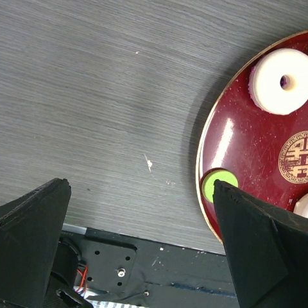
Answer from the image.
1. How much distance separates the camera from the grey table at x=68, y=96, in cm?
27.2 cm
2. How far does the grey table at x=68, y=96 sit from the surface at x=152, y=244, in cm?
21.1 cm
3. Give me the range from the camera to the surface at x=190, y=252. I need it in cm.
34.2 cm
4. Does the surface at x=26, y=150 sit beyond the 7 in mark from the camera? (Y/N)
Y
